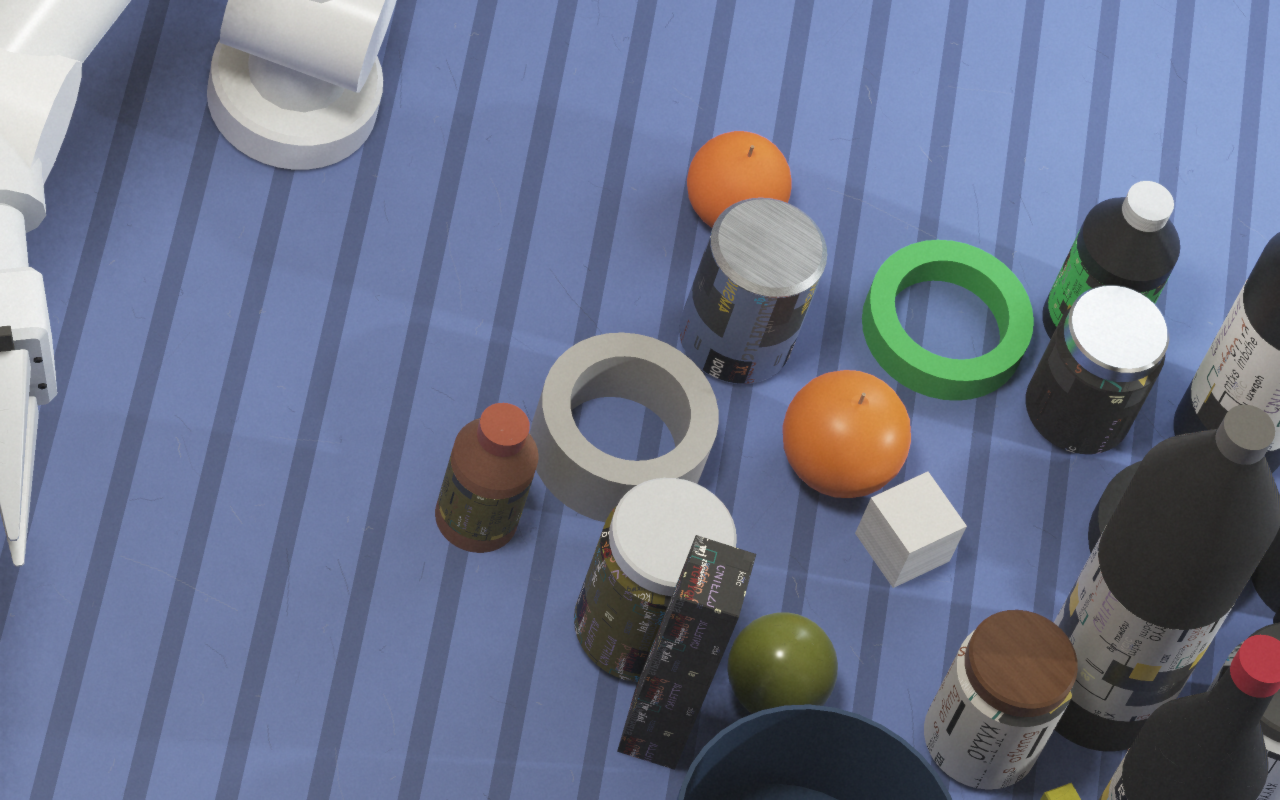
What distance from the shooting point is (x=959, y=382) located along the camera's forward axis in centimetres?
280.4

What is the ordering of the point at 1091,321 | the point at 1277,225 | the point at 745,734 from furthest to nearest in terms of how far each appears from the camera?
the point at 1277,225
the point at 1091,321
the point at 745,734

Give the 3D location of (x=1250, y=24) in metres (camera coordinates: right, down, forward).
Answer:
(0.422, -0.259, 3.037)

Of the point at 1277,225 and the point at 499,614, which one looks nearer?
the point at 499,614

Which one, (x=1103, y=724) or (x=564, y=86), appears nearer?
(x=1103, y=724)

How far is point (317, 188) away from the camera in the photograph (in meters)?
2.817

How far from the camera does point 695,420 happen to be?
8.922ft

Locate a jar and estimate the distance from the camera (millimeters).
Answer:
(1001, 699), 2586 millimeters

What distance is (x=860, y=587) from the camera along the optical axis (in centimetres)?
273.4

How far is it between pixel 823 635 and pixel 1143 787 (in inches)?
9.60

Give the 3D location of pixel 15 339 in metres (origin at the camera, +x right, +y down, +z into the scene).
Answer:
(-0.330, -0.032, 2.325)

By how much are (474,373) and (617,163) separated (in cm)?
19.6

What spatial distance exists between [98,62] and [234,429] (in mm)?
286

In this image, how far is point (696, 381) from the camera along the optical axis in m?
2.735

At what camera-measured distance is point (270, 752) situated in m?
2.597

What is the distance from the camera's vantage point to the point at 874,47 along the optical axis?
2.964m

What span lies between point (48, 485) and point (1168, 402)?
728 millimetres

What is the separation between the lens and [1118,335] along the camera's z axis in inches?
108.17

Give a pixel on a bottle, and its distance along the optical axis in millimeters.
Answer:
(1118,250), 2771 millimeters
